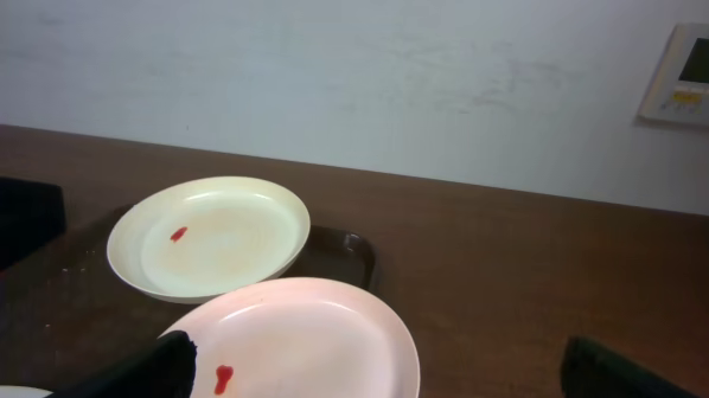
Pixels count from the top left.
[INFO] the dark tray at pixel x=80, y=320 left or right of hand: Left
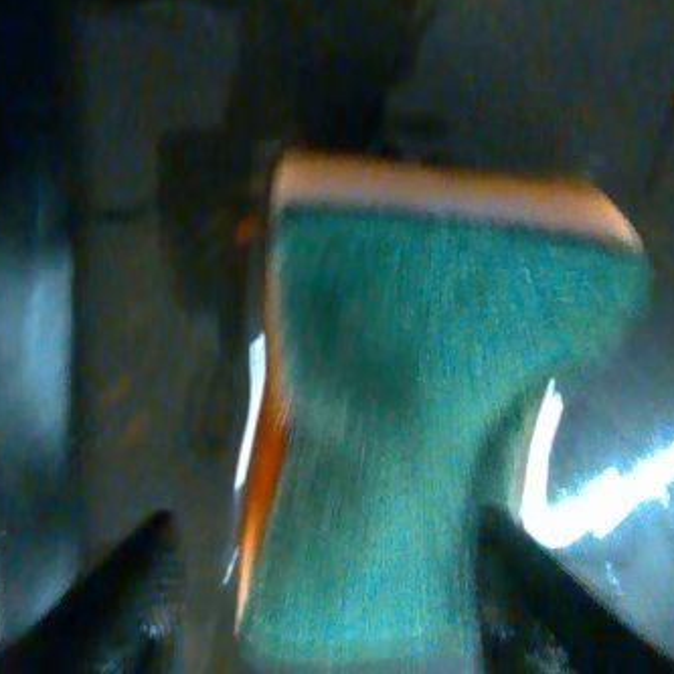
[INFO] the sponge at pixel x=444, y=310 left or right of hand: Right
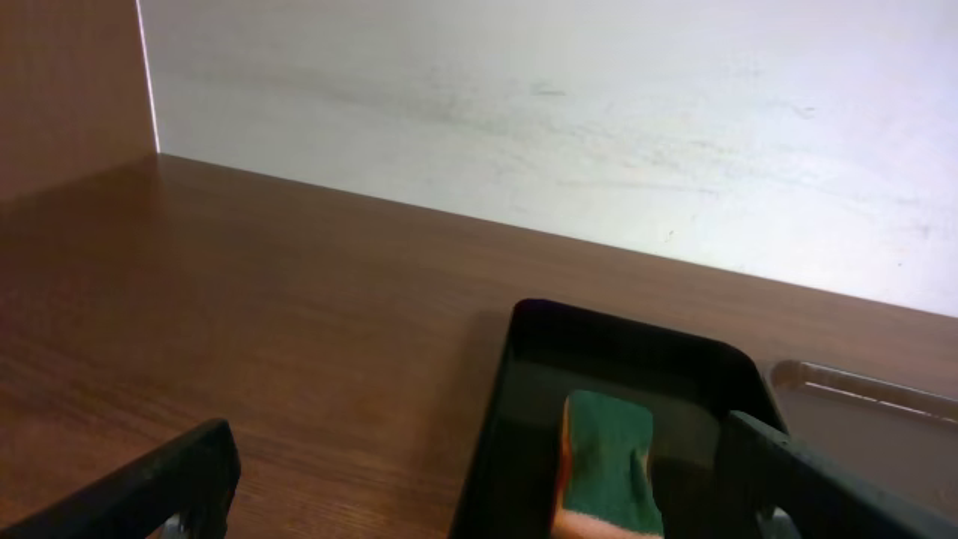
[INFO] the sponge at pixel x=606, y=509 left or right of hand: Right
